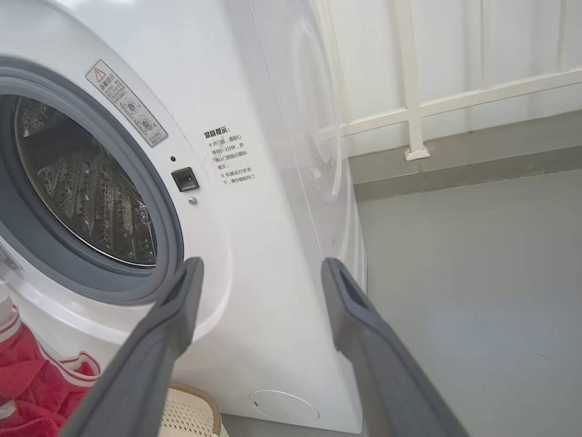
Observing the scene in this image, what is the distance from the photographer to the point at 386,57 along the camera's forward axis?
90.7cm

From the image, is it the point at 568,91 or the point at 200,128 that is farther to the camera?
the point at 568,91

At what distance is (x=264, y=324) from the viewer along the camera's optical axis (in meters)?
0.333

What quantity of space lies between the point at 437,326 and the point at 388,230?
331 mm

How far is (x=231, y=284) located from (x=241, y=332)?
79 mm

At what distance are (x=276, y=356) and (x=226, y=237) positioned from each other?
177 millimetres

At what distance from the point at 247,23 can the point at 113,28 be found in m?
0.094

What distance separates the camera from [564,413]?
420 millimetres

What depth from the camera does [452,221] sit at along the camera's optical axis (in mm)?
829

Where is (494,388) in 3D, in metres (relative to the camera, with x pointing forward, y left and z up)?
(0.471, -0.301, -0.253)

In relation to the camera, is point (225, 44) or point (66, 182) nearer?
point (225, 44)

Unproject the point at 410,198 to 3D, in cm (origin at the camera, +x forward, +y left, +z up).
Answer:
(97.6, -36.5, 6.3)

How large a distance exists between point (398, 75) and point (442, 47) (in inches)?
5.22

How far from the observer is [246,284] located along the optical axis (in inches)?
11.97

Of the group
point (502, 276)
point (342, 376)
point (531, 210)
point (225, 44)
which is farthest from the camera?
point (531, 210)

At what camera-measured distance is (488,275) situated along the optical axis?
65.4cm

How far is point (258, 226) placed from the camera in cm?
26.0

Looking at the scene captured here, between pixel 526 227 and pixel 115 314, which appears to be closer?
pixel 115 314

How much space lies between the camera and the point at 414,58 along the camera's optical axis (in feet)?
2.830

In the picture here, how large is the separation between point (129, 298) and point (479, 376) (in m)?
0.546

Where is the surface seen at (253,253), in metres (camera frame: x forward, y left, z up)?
(0.278, 0.036, -0.033)

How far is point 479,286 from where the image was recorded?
637mm

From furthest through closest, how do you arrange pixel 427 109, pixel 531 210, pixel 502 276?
pixel 427 109 > pixel 531 210 > pixel 502 276
